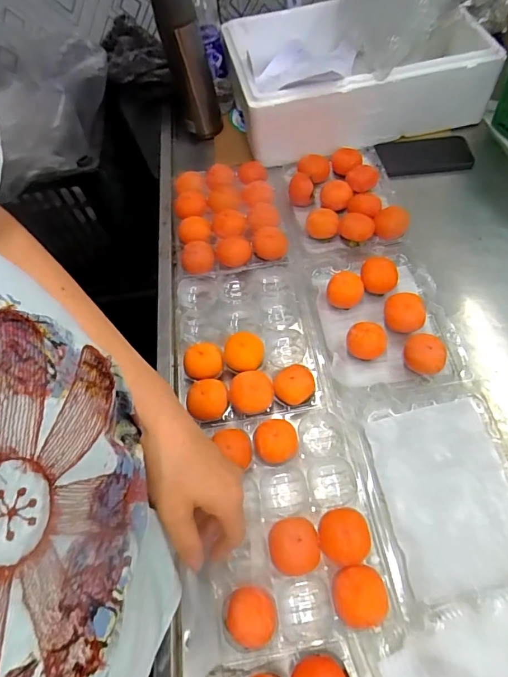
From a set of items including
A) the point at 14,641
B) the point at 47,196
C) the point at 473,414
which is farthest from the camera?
the point at 47,196

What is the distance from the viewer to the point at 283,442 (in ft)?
1.609

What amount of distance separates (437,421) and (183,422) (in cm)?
32.6

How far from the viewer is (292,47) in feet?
2.604

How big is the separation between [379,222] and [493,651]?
0.506m

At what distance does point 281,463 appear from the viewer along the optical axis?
49.5 cm

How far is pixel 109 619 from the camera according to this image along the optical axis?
0.691 feet

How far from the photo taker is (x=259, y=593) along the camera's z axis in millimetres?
426

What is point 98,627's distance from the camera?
0.204 m

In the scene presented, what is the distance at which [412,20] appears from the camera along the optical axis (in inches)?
21.98

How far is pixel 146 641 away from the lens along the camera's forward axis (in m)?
0.322

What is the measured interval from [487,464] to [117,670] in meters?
0.402

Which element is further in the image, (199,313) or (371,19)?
(371,19)

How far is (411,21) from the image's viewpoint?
560mm

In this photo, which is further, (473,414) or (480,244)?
(480,244)

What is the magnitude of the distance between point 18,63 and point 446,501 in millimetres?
1060

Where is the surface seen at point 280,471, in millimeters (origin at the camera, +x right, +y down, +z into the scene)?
(30, 150, 497)

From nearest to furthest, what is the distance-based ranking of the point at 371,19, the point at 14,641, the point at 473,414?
the point at 14,641
the point at 473,414
the point at 371,19

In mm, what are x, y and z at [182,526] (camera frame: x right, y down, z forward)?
(-53, 140, 331)

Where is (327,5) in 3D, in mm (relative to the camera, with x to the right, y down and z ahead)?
(125, -569, 726)

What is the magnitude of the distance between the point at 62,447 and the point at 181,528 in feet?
0.569

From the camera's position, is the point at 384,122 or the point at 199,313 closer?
the point at 199,313

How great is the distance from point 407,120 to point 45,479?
0.740 meters
